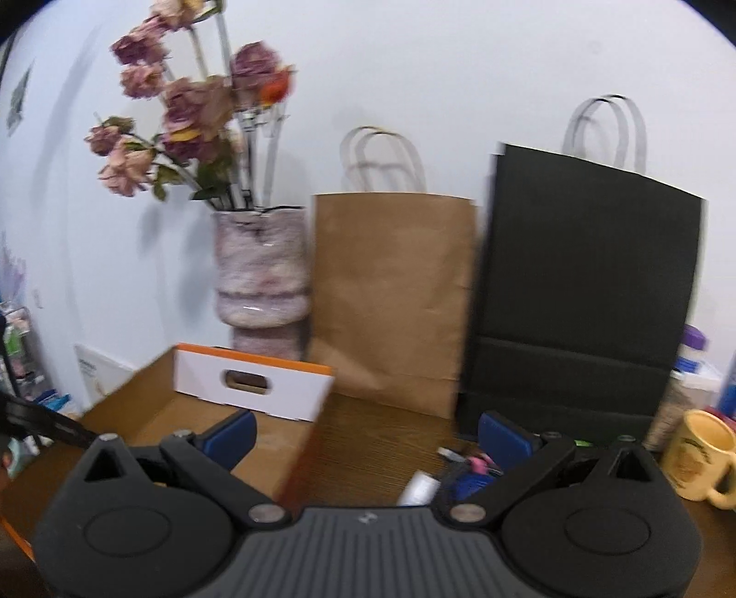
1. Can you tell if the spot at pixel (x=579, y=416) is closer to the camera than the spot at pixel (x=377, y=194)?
Yes
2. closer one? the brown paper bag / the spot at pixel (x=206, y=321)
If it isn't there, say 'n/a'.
The brown paper bag is nearer the lens.
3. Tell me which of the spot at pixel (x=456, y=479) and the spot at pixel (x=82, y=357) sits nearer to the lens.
The spot at pixel (x=456, y=479) is closer to the camera.
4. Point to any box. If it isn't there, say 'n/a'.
(x=193, y=414)
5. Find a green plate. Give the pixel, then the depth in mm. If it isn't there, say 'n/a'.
n/a
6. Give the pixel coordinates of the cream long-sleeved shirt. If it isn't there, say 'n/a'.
n/a
